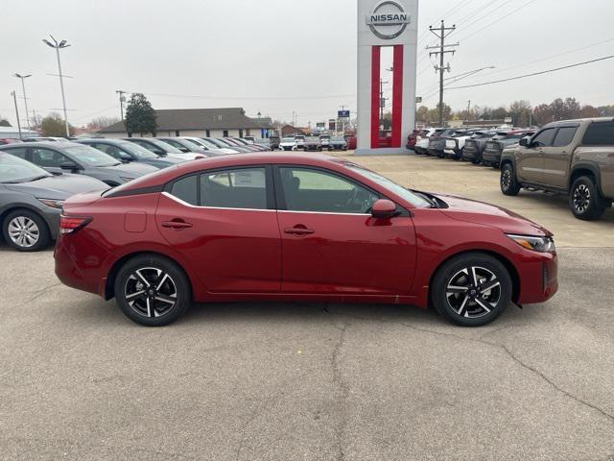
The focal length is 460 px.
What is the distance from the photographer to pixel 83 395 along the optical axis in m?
3.22

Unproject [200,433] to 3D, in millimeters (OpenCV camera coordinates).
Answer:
(-638, 1221, 2793)

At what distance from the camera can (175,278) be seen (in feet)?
13.8

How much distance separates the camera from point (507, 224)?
13.7 feet

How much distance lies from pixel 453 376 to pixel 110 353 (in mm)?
2718

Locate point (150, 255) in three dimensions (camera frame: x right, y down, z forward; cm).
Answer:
(-142, 23, 420)

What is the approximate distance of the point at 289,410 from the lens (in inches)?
119

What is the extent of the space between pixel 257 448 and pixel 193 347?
1.44m

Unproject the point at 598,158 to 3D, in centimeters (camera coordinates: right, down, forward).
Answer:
(518, -127, 826)

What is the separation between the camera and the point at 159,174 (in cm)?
439

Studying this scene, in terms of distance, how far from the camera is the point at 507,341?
393cm

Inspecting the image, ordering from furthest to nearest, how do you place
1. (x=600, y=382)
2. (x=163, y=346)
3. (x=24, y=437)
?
(x=163, y=346) → (x=600, y=382) → (x=24, y=437)

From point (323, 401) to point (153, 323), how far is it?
6.42ft

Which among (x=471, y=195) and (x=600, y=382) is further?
(x=471, y=195)

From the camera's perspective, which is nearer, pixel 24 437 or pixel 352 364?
pixel 24 437

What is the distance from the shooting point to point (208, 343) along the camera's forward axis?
3.97 m

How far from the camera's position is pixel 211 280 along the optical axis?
4.20 meters

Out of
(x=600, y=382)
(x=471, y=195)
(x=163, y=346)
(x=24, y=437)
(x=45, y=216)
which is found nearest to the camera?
(x=24, y=437)

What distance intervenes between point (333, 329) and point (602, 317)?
8.51 feet

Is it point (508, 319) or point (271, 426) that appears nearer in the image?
point (271, 426)

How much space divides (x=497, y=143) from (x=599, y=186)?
30.3ft

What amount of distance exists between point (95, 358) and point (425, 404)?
2579mm

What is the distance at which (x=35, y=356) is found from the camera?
3783mm
